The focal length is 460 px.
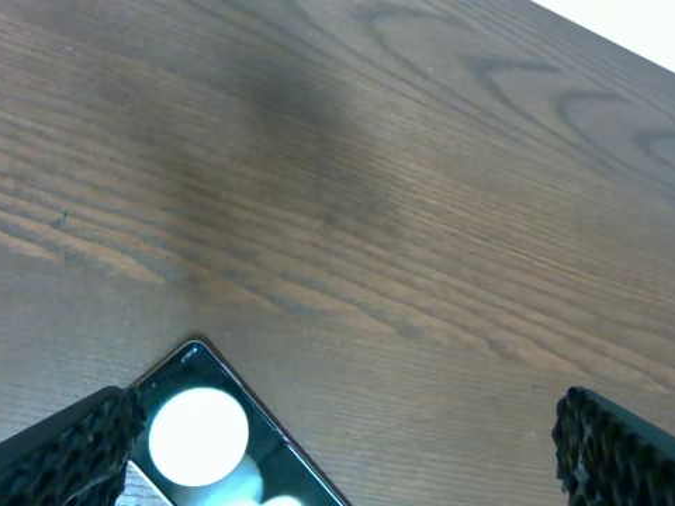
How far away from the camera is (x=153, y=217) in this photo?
0.963ft

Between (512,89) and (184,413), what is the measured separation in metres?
0.38

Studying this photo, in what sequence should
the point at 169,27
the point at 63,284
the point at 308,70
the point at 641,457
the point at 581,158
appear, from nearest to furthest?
the point at 641,457 < the point at 63,284 < the point at 169,27 < the point at 308,70 < the point at 581,158

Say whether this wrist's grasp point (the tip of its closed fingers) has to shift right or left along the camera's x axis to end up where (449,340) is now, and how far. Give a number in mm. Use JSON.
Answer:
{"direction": "right", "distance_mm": 83}

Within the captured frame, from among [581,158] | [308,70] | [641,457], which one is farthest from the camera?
[581,158]

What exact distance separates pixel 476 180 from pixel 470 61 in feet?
0.37

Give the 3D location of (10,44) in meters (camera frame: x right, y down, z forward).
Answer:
(-0.203, -0.130, 0.287)

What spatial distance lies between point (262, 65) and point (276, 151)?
0.222 ft

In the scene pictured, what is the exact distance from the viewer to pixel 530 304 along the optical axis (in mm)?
373

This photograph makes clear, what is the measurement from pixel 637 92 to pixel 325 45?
34.7 cm

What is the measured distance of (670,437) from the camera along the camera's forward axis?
71 millimetres

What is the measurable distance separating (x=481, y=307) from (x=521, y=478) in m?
0.13

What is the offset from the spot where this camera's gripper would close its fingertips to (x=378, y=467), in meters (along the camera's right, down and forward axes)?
(0.027, 0.111, 0.212)

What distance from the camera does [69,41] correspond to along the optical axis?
0.979 feet

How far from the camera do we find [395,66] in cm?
37.7

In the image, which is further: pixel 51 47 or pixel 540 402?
pixel 540 402

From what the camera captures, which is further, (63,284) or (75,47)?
(75,47)

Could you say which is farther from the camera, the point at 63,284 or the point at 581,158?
the point at 581,158

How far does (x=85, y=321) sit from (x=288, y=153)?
0.558 ft

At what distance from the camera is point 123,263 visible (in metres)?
0.28

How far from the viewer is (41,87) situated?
11.31 inches

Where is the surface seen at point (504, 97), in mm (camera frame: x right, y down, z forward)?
(151, -141, 408)

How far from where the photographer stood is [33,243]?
10.59 inches

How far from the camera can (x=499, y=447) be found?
33.8 centimetres

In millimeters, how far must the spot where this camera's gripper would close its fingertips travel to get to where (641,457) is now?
53

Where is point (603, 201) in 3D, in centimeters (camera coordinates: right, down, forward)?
(25.2, -4.9, 42.3)

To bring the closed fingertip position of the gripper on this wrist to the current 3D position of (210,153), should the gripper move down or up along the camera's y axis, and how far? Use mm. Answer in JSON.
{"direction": "up", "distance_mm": 101}
